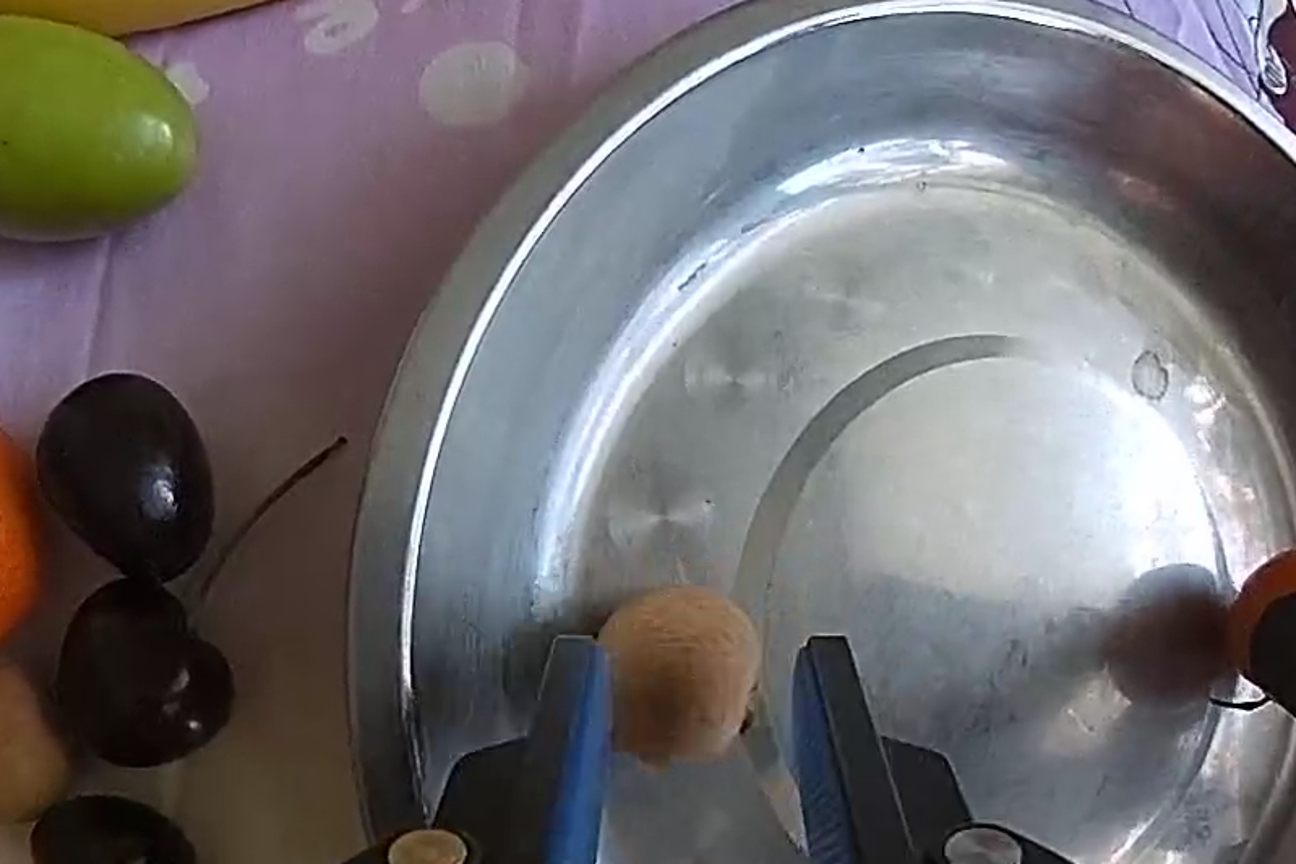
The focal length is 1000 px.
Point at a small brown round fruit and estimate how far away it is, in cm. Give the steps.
Location: (682, 649)
Edges: (671, 589), (696, 758)
Size in the image = sqrt((696 - 671)^2 + (758 - 589)^2) = 171 px
True size ≈ 2.6 cm
Depth = focal length * true size / size in the image = 1000 * 2.6 / 171 = 15.2 cm
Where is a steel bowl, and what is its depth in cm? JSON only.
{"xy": [917, 313], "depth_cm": 18.7}
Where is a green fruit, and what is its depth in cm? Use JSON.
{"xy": [42, 130], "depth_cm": 12.5}
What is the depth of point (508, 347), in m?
0.14
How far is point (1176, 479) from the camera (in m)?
0.20
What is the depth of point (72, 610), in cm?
13.5
